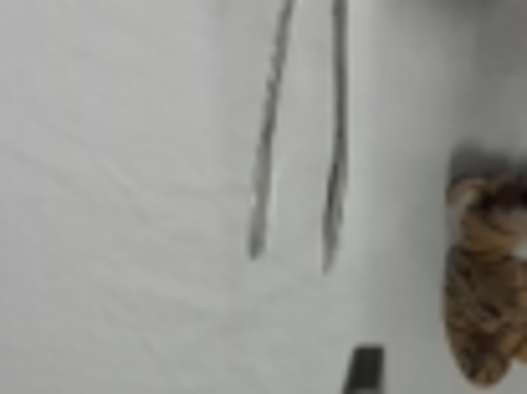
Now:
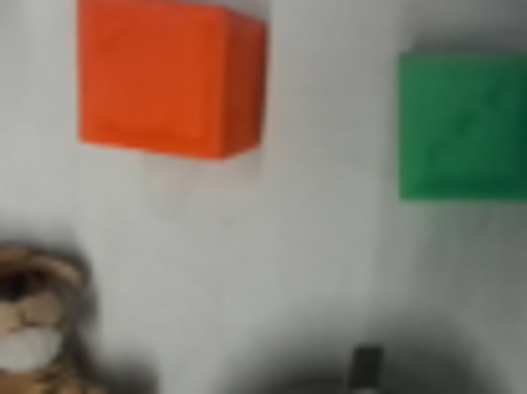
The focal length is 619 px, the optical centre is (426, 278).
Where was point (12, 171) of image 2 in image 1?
[496, 119]
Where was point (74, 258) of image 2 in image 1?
out of view
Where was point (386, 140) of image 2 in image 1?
out of view
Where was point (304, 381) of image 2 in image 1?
out of view
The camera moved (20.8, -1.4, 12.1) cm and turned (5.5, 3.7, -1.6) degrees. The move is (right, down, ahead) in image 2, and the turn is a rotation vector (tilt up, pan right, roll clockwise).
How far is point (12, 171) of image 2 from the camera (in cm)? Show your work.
In image 1: (496, 119)
Lens distortion: small
Corrected for the turn = (496, 119) rotated by (-5.5, -3.7, 1.6) degrees = (458, 183)
Shift in x = 458 - 12 = 446 px
Pixels from centre = 458 - 426 = 32 px
Depth = (focal length * move right - pixels from centre * move ahead) / shift = (619 * 20.8 - 32 * 12.1) / 446 = (12875.2 - 387.2) / 446 = 12488 / 446 = 28.0 cm
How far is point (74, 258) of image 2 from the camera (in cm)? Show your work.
In image 1: out of view, so can't triangulate
Depth by eye ~ 28.9 cm
